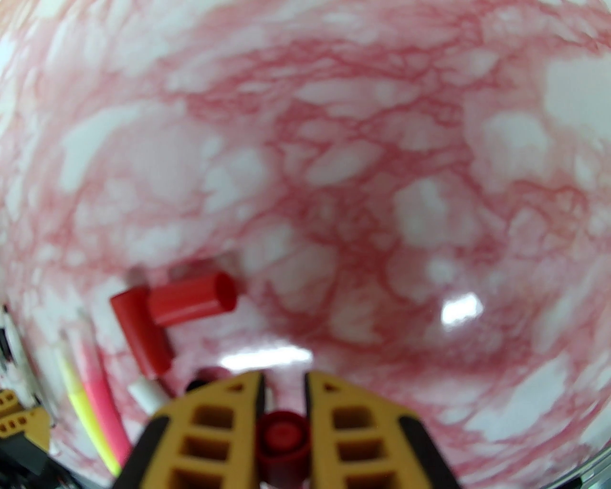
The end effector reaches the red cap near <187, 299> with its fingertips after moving 4cm left, 2cm up and 2cm forward.
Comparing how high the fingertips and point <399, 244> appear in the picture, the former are lower.
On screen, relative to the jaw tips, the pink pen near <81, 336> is higher.
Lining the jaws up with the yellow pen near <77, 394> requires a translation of 14cm left and 8cm down.
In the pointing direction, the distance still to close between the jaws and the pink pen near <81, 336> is 4cm.
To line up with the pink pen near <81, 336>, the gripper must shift left.
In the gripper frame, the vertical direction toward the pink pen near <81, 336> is down.
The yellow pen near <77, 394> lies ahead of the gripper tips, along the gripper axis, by 3cm.
